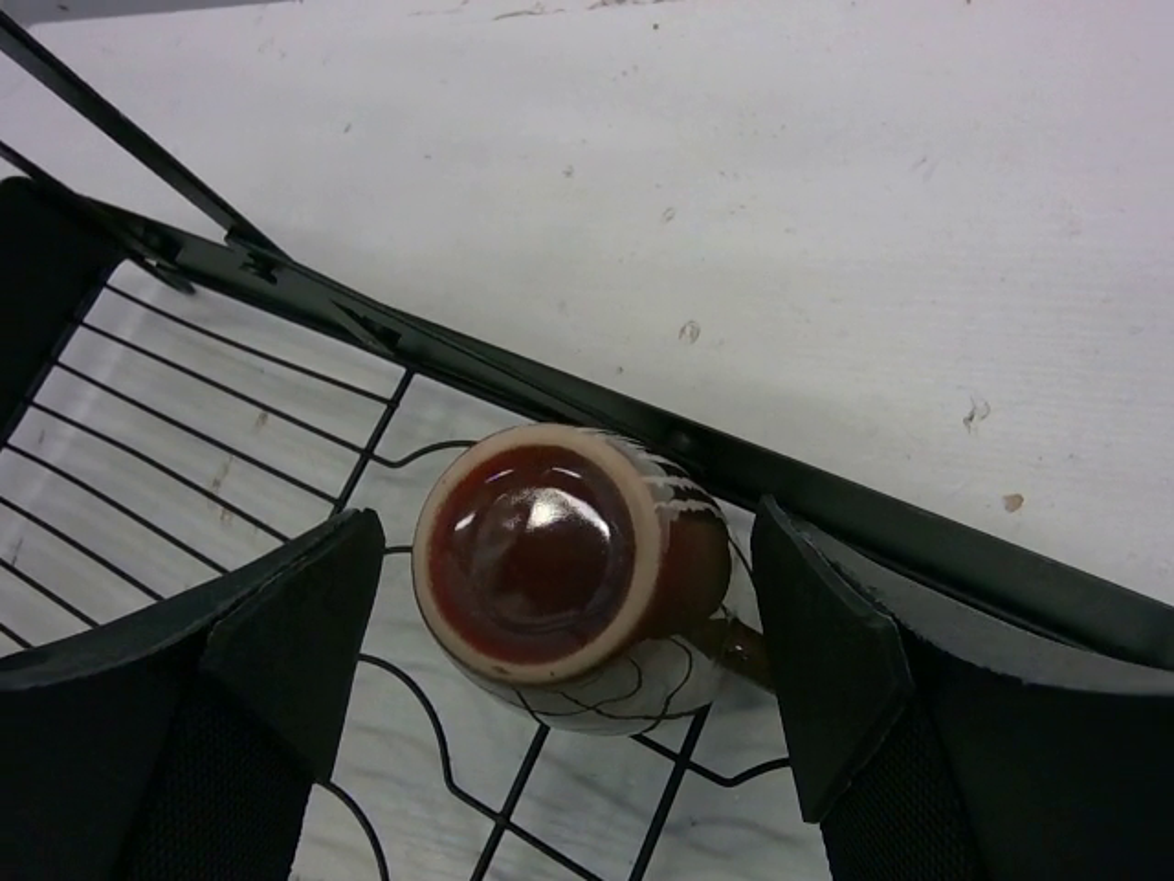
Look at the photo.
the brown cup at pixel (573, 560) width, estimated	5.5cm
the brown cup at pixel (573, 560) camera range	11.0cm
